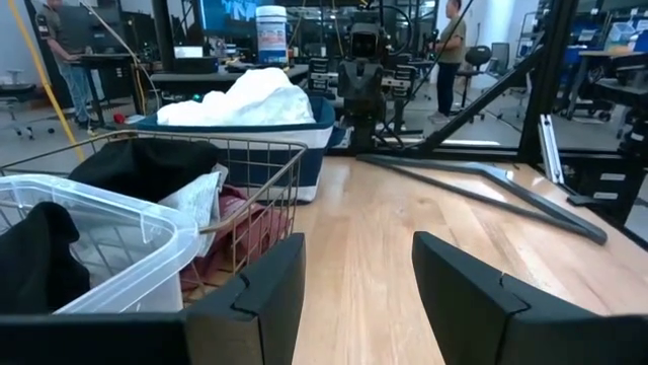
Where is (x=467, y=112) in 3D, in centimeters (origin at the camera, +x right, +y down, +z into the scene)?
(29.6, -15.5, 68.9)

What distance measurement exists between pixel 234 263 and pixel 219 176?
94 millimetres

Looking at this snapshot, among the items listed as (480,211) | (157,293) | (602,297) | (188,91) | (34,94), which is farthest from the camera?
(34,94)

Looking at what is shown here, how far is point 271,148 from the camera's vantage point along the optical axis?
0.463 meters

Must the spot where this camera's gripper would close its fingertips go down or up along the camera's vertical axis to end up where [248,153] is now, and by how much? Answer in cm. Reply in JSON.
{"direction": "up", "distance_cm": 6.0}

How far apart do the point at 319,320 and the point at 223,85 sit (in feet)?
3.184

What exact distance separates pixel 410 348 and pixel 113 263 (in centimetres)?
23.3

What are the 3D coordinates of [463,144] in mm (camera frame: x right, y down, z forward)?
(330, -100, 791)

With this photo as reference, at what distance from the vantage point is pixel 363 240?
1.405 ft

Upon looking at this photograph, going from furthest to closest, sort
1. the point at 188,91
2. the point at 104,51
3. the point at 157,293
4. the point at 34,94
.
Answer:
1. the point at 34,94
2. the point at 104,51
3. the point at 188,91
4. the point at 157,293

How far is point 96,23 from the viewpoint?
3946mm

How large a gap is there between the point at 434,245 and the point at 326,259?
0.308 m

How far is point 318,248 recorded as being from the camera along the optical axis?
16.16 inches

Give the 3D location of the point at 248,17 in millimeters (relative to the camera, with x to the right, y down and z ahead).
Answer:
(-296, -635, 1233)

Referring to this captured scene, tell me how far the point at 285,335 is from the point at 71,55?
16.966 ft

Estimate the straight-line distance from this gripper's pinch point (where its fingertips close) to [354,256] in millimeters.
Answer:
296

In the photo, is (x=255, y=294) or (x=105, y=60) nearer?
(x=255, y=294)

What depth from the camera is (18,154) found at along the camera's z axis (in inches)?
140.18

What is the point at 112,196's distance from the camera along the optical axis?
0.198 meters

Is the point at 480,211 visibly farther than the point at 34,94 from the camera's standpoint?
No

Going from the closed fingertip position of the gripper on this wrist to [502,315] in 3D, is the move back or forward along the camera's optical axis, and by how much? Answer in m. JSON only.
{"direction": "back", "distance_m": 0.049}

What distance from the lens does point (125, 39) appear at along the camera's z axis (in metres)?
4.087

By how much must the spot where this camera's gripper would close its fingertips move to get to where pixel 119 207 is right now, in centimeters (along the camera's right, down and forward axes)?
(-12.8, -0.7, 7.7)

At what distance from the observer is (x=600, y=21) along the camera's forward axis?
4.629m

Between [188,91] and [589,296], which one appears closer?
[589,296]

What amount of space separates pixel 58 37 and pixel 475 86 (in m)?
5.653

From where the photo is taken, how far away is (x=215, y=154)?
0.396 m
